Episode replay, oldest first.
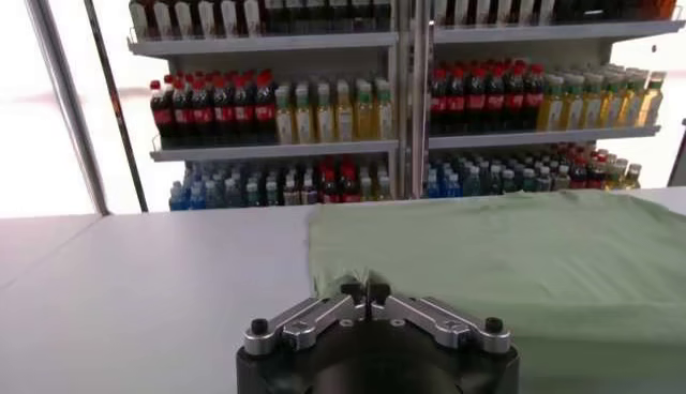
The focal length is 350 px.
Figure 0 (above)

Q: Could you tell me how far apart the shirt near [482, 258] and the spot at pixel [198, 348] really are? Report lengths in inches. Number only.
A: 12.7
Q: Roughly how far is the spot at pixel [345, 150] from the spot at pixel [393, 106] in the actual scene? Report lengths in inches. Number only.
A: 8.9
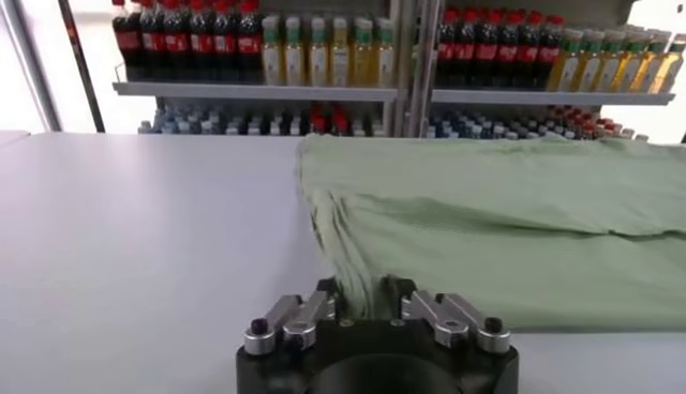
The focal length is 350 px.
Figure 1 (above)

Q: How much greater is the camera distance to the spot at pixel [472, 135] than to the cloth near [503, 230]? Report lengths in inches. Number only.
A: 36.8
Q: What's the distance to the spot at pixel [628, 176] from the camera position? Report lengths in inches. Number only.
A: 15.3
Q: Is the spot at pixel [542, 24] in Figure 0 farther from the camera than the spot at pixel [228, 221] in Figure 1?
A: Yes.
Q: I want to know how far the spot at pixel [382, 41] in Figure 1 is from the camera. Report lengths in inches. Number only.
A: 42.6
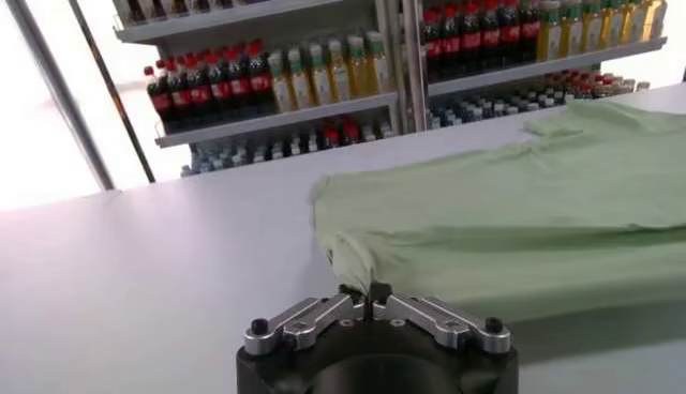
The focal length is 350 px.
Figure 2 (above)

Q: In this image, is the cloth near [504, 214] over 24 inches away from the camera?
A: No.
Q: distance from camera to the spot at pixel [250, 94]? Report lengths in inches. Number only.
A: 48.2
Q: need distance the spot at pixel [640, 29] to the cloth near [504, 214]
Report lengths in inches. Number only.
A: 56.0
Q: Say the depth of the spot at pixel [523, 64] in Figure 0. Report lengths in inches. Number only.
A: 51.9
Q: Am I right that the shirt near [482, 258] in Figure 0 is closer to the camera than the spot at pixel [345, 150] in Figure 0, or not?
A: Yes.
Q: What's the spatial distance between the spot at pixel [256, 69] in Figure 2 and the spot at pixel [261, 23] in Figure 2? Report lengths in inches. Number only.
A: 13.3
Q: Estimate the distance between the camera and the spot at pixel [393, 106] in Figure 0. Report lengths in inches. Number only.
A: 48.2
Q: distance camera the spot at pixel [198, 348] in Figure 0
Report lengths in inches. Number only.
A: 12.5
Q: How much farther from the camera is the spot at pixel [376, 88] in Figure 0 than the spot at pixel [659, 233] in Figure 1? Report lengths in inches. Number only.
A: 36.7
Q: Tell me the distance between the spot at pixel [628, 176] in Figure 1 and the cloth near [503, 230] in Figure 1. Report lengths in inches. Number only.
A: 8.4
